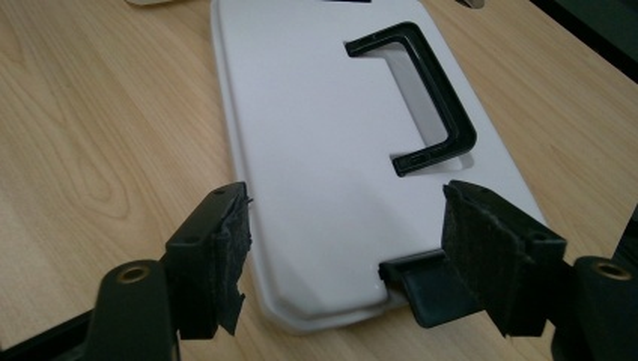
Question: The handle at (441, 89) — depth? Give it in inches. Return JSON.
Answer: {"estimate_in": 8.0}

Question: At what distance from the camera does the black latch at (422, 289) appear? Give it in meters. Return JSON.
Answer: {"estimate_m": 0.148}

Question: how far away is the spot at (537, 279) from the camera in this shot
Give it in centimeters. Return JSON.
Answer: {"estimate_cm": 6.8}

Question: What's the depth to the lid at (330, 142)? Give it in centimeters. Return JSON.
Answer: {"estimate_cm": 18.9}

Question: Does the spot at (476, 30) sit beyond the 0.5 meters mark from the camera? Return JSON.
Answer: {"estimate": false}

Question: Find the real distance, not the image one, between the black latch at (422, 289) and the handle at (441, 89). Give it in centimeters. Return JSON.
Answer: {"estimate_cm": 12.3}

